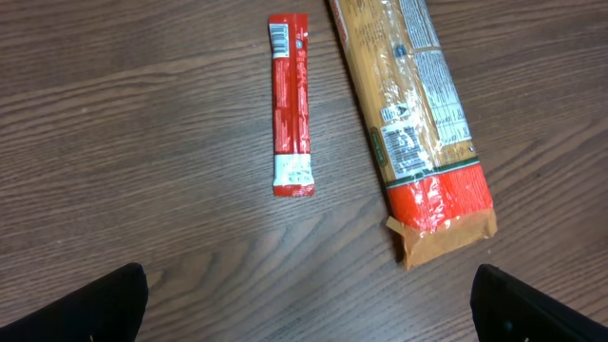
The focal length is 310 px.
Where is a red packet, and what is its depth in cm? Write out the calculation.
Position in the image: (288, 25)
Edge pixels: (274, 105), (307, 104)
Size in pixels = √((307 − 274)² + (105 − 104)²) = 33 px
Physical size ≈ 2.8 cm
Distance = focal length × physical size / size in pixels = 310 × 2.8 / 33 = 26.3 cm
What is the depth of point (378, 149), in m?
0.257
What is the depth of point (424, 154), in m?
0.245
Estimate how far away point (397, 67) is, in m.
0.249
